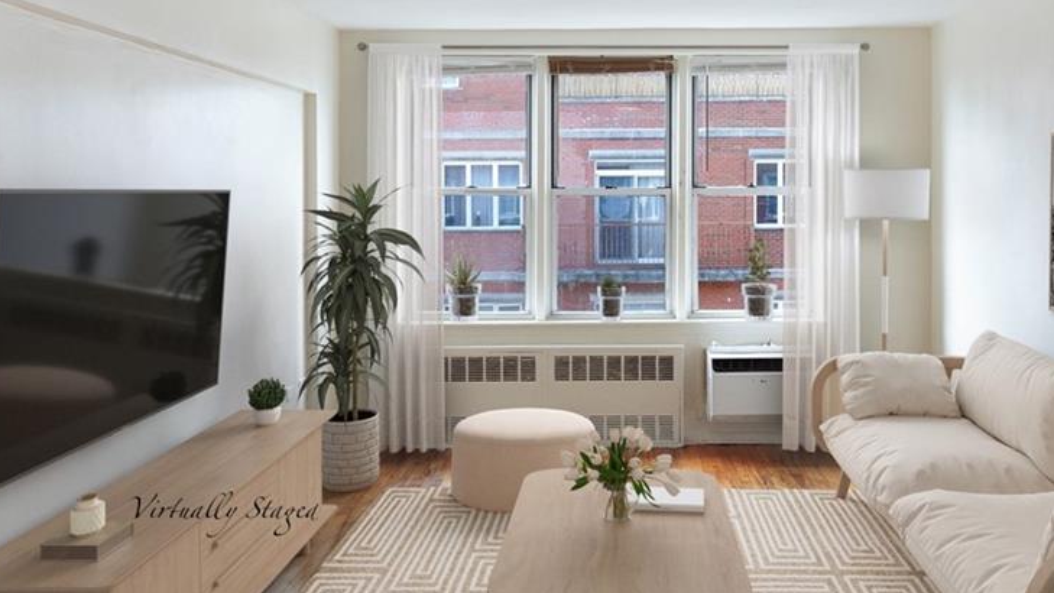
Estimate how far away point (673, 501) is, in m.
3.47
